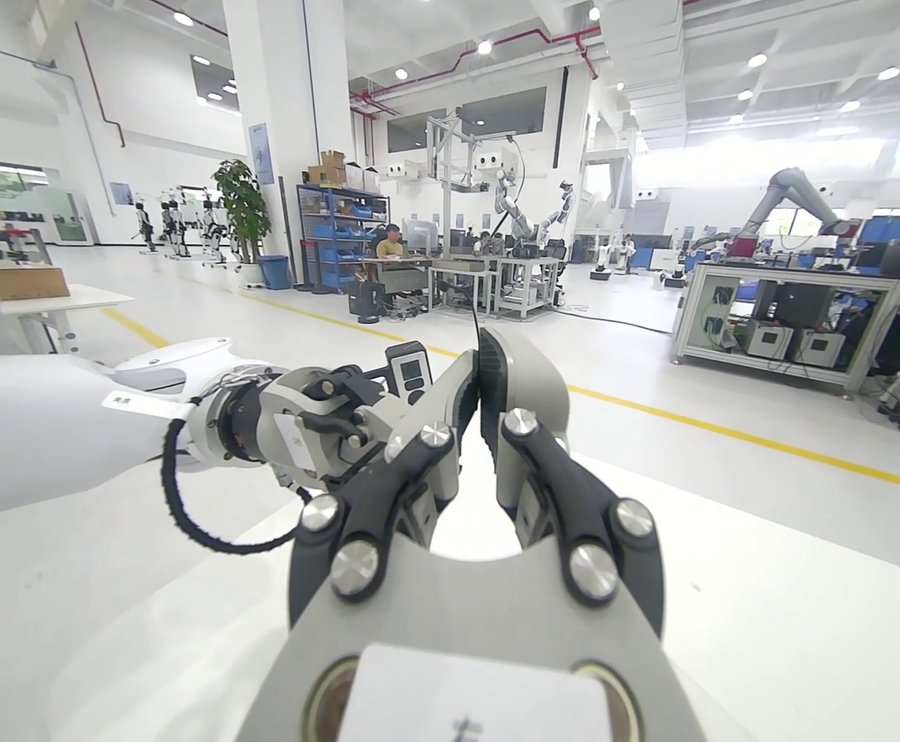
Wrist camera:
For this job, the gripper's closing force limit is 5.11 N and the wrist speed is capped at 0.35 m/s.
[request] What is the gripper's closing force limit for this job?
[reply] The gripper's closing force limit is 5.11 N.
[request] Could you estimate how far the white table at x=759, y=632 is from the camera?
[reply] I'd estimate 0.34 meters.
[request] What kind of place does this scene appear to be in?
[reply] It appears to be a large, bright indoor robotics lab or workshop.
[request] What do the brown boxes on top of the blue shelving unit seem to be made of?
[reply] They seem to be made of cardboard.
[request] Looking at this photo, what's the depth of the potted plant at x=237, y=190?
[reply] The depth is 4.41 meters.
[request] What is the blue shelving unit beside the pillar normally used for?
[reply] Storing parts and supplies
